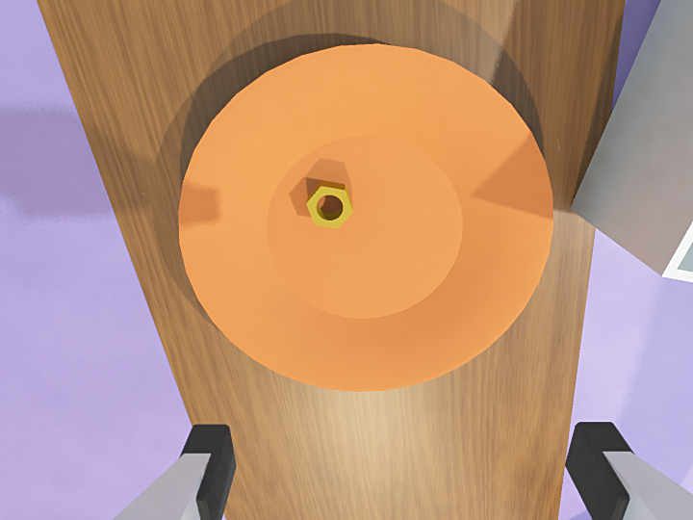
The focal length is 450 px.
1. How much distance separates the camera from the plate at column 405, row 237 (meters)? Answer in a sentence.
From where the picture was taken, the plate at column 405, row 237 is about 0.228 m away.
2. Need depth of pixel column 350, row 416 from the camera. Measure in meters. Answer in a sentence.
The estimated depth of pixel column 350, row 416 from the camera is 0.286 m.
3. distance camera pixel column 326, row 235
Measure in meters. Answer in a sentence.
From where the picture was taken, pixel column 326, row 235 is about 0.227 m away.
